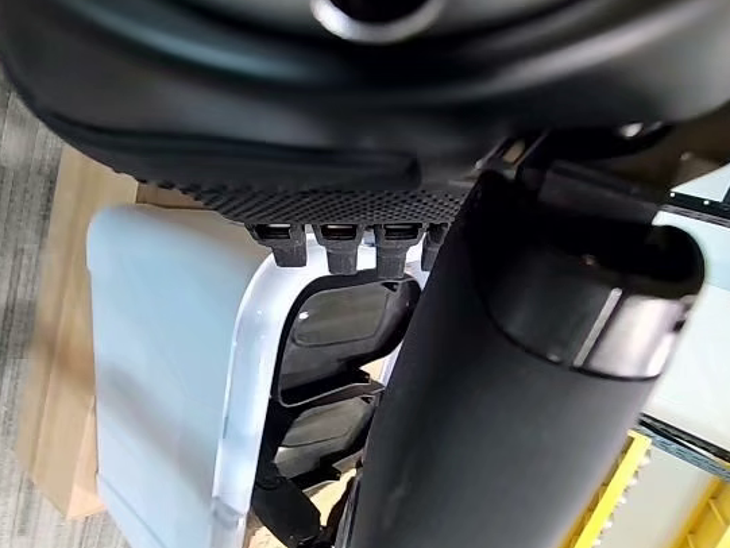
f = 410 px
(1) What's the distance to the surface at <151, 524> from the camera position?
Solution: approximately 19.0 in
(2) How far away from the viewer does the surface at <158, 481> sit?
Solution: approximately 18.0 in
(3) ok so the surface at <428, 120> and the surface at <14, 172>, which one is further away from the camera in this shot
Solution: the surface at <14, 172>
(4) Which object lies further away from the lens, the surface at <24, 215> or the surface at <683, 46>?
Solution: the surface at <24, 215>
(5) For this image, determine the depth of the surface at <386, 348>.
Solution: approximately 20.9 in
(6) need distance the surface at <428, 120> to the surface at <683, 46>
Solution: approximately 1.0 in
